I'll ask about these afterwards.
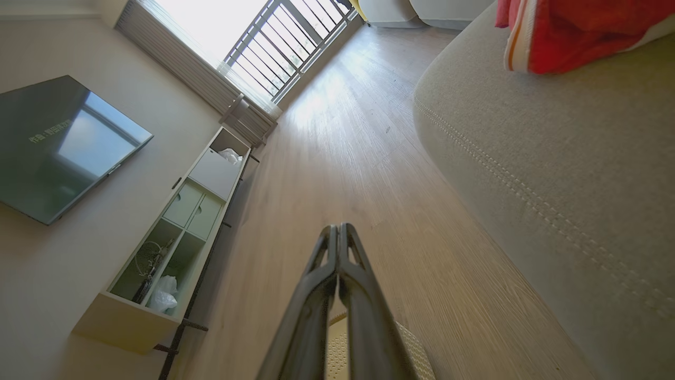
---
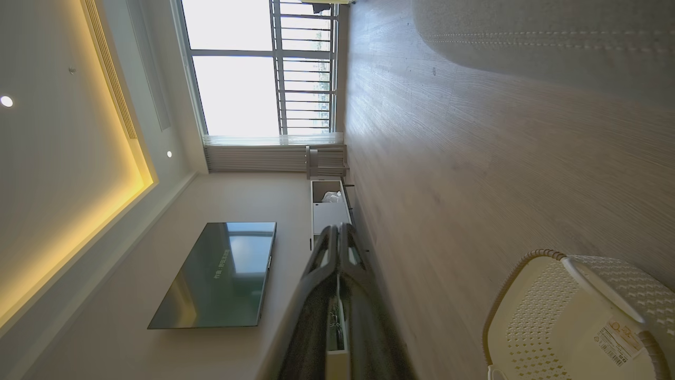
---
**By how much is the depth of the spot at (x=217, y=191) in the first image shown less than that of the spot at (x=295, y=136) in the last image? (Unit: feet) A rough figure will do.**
6

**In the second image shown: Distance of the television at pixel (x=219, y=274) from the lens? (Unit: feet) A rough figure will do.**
7

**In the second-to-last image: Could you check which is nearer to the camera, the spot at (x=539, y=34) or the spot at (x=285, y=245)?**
spot at (x=539, y=34)

